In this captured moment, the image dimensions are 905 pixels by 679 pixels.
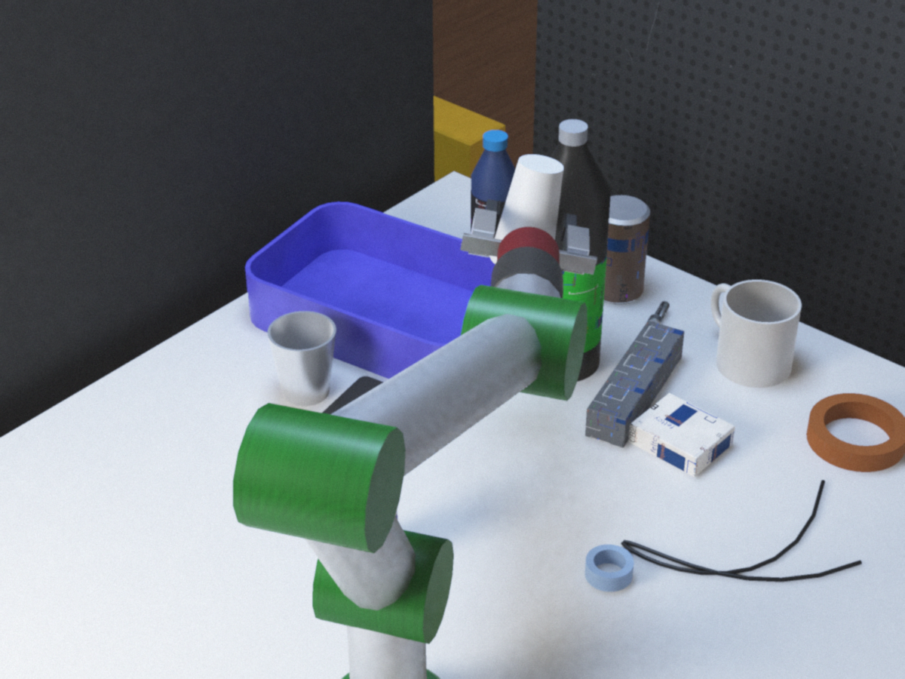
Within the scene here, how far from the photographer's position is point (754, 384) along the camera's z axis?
181.1 cm

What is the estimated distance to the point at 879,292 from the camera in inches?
81.17

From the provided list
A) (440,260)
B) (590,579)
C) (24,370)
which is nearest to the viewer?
(590,579)

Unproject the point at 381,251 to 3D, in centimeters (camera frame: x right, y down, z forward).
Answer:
(-9.0, -11.2, 201.6)

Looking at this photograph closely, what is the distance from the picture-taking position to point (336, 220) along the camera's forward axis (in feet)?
6.621

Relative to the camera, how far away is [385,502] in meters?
1.077

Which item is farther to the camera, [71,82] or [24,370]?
[24,370]

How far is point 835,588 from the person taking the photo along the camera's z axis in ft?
5.100

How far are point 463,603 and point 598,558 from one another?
0.145m

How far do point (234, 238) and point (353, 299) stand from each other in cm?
17.4

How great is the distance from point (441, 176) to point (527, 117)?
122.0cm

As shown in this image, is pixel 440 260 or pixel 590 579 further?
pixel 440 260

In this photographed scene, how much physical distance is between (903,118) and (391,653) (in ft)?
3.308

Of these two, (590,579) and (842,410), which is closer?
(590,579)

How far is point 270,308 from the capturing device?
1876 mm

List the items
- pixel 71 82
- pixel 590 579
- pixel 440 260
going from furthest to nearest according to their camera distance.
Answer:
pixel 440 260 → pixel 71 82 → pixel 590 579

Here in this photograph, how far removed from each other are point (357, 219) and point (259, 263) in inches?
6.27

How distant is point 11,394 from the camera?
1.797m

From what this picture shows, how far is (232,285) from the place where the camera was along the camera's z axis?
201.7 cm

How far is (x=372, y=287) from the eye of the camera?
1975 mm

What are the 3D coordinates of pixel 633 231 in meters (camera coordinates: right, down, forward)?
(0.216, -0.128, 1.883)

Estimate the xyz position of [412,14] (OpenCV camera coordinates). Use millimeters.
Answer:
(-53, -428, 2081)

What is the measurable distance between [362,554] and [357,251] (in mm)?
941
